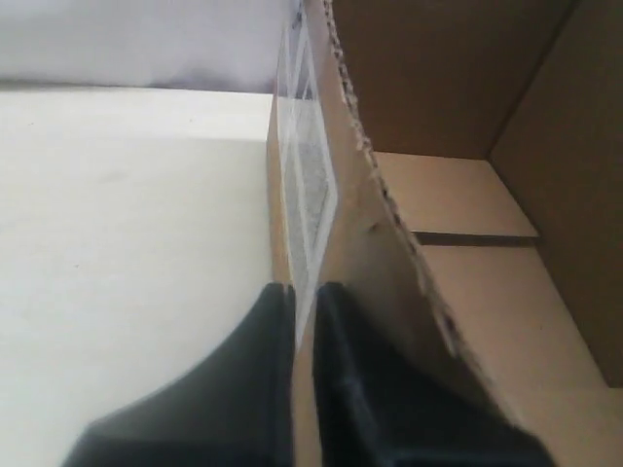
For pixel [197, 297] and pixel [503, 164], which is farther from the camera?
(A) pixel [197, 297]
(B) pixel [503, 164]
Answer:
(B)
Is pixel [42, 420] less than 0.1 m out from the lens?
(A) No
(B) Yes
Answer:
(A)
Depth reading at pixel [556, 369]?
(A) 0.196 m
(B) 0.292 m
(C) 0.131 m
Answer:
(B)
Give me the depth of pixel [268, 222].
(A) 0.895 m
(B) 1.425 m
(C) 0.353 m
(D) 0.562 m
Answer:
(C)
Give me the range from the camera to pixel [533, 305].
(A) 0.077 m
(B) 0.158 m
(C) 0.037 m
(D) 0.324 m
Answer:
(D)
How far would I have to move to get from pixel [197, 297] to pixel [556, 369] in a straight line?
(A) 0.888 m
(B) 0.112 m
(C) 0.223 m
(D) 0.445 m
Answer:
(C)
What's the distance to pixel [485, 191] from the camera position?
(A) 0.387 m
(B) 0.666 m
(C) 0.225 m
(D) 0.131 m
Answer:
(A)
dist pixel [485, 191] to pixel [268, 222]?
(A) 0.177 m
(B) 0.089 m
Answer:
(A)
